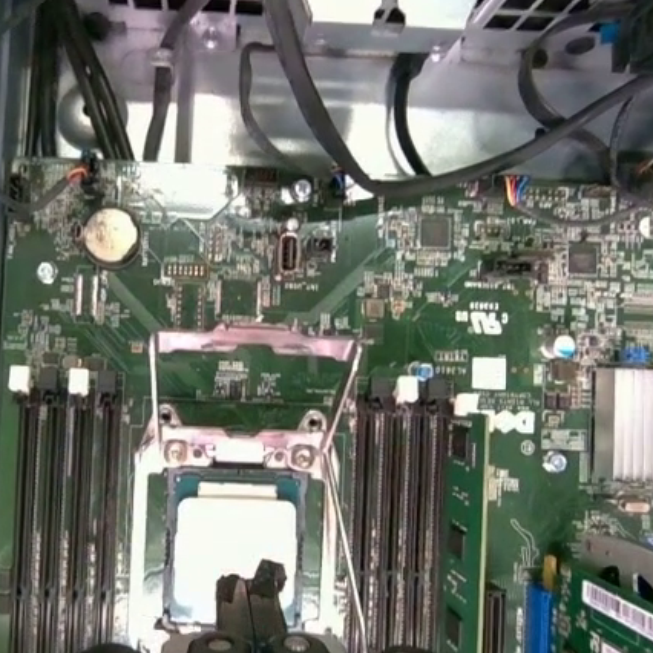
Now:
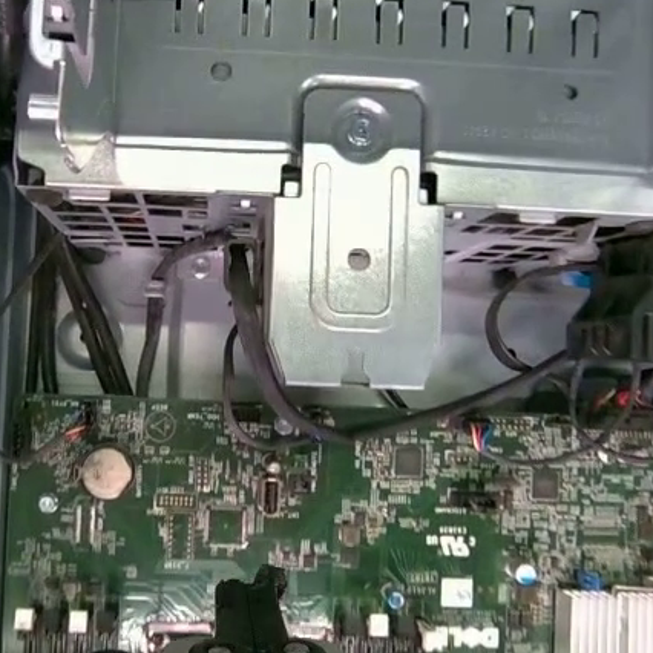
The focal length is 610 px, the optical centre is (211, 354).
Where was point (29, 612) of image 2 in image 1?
[26, 372]
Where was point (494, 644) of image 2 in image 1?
[529, 429]
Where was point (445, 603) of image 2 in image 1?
[476, 384]
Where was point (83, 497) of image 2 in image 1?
[85, 266]
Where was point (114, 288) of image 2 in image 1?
[119, 67]
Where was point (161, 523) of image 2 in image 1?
[169, 294]
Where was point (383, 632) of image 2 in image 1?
[413, 396]
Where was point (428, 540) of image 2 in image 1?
[457, 316]
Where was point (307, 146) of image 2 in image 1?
out of view
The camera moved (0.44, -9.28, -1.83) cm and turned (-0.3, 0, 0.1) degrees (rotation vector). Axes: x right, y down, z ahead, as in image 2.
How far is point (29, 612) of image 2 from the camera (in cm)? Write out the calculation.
Match in image 1: (26, 372)
Lens distortion: small
Corrected for the turn = (26, 372) rotated by (0.3, 0, -0.1) degrees = (26, 369)
Disparity in y = 369 - 612 = -243 px
Pixels from centre = 369 - 354 = 15 px
Depth = (focal length × move down - pixels from centre × move ahead) / disparity = (610 × (-9.28) - 15 × (-1.83)) / (-243) = (-5660.8 - (-27.45)) / (-243) = -5633.35 / (-243) = 23.2 cm
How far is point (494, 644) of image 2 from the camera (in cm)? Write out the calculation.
Match in image 1: (529, 429)
Lens distortion: small
Corrected for the turn = (529, 429) rotated by (0.3, 0, -0.1) degrees = (529, 425)
Disparity in y = 425 - 644 = -219 px
Pixels from centre = 425 - 354 = 71 px
Depth = (focal length × move down - pixels from centre × move ahead) / disparity = (610 × (-9.28) - 71 × (-1.83)) / (-219) = (-5660.8 - (-129.93)) / (-219) = -5530.87 / (-219) = 25.3 cm
